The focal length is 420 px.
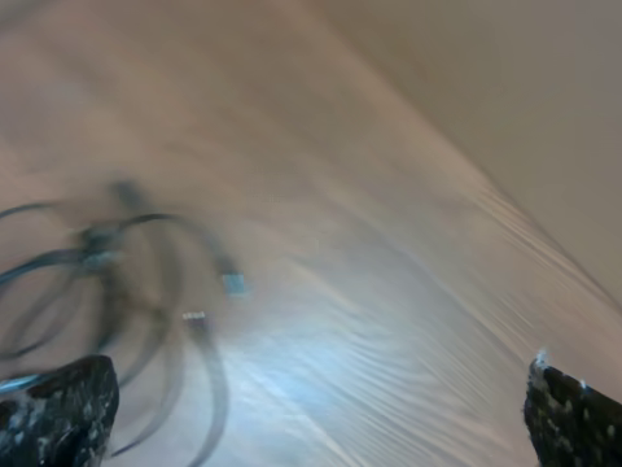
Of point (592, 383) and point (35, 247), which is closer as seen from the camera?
point (35, 247)

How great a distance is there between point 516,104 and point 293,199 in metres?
0.270

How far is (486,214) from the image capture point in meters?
0.546

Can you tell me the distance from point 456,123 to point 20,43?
0.496m

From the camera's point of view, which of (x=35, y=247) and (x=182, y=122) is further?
(x=182, y=122)

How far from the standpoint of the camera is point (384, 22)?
498 mm

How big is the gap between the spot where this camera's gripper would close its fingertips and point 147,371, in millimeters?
364

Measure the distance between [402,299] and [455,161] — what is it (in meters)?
0.201

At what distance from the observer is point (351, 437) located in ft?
1.453

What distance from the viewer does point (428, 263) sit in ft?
1.669

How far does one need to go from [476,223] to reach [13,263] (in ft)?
1.677

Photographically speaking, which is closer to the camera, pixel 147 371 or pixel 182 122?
pixel 147 371

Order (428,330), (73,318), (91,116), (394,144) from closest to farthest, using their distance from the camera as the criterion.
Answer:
(73,318)
(91,116)
(428,330)
(394,144)

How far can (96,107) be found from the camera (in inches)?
17.54

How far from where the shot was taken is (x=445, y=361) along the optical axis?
489 millimetres

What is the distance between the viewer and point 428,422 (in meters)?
0.468

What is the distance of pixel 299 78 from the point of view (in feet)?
1.691

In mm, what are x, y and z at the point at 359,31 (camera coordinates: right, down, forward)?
(62, -257, 533)

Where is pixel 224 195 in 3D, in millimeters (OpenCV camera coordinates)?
(-93, -41, 461)

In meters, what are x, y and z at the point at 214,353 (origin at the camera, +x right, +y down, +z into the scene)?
(-0.096, 0.120, 0.426)

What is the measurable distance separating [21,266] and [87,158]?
0.119 meters

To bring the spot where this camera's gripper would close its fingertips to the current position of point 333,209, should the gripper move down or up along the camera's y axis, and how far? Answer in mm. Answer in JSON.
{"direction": "up", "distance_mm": 62}

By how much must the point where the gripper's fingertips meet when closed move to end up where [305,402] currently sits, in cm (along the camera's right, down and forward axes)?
(-0.9, 14.2, 34.3)

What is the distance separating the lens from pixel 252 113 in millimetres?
489

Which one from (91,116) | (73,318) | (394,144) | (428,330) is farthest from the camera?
(394,144)

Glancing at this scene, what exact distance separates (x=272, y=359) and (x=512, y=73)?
392mm

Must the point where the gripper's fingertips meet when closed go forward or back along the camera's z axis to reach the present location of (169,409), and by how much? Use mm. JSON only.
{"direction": "forward", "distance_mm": 310}
